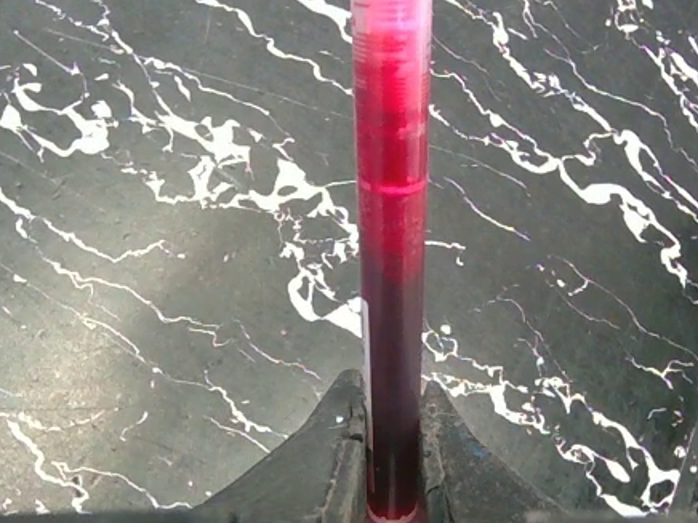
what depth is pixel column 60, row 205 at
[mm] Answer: 279 mm.
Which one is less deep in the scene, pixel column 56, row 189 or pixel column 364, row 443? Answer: Pixel column 364, row 443.
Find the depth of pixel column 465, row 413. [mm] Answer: 304 mm.
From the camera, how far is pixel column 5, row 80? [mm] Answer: 289 mm.
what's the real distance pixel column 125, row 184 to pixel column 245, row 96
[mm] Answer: 70 mm.
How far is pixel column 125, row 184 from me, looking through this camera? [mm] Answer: 290 mm.
